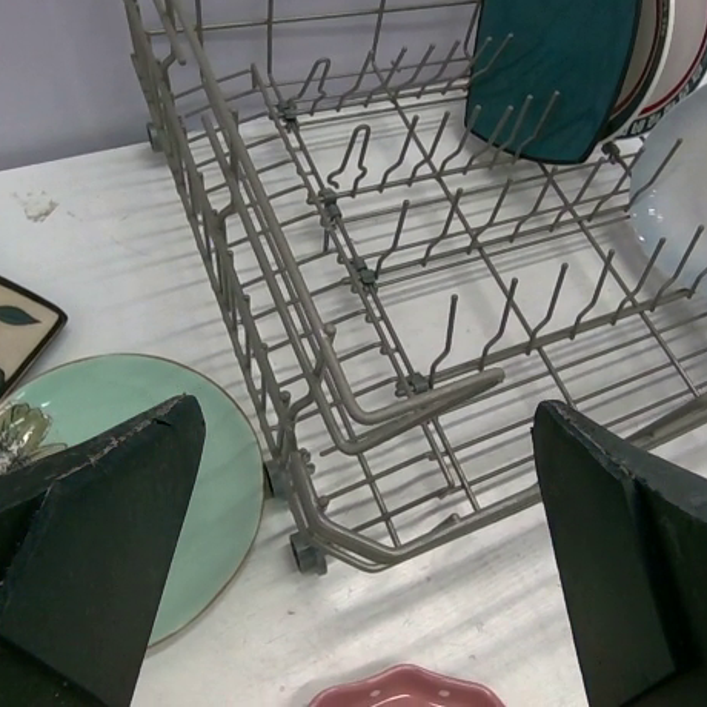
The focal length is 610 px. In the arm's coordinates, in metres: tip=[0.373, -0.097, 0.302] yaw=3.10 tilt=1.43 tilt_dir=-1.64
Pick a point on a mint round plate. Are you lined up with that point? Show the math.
Mint round plate: pixel (82, 398)
Spot straight below the gripper: (298, 596)
Offset right in the image ~ -0.164 m
Offset up in the image ~ 0.124 m
Image right, in the arm's axes = (cos(yaw), sin(yaw)) = (cos(3.10), sin(3.10)) = (-0.999, 0.042)
Image up, in the arm's axes = (-sin(yaw), cos(yaw)) = (-0.042, -0.999)
Move = offset right * image right + offset up * image up = -0.164 * (-0.999, 0.042) + 0.124 * (-0.042, -0.999) = (0.159, -0.131) m
Goal = tip + move = (0.373, -0.097) + (0.159, -0.131) = (0.532, -0.228) m
Distance to move = sqrt(0.159**2 + (-0.131)**2) = 0.206 m
Lined up (within 0.02 m)? 0.206 >= 0.02, so no
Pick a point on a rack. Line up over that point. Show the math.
Rack: pixel (420, 283)
Spot straight below the gripper: (298, 596)
Offset right in the image ~ 0.085 m
Offset up in the image ~ 0.254 m
Image right, in the arm's axes = (cos(yaw), sin(yaw)) = (cos(3.10), sin(3.10)) = (-0.999, 0.042)
Image up, in the arm's axes = (-sin(yaw), cos(yaw)) = (-0.042, -0.999)
Move = offset right * image right + offset up * image up = 0.085 * (-0.999, 0.042) + 0.254 * (-0.042, -0.999) = (-0.096, -0.250) m
Goal = tip + move = (0.373, -0.097) + (-0.096, -0.250) = (0.277, -0.347) m
Distance to move = sqrt((-0.096)**2 + (-0.250)**2) = 0.268 m
Lined up to begin with (within 0.02 m)? 0.268 >= 0.02, so no
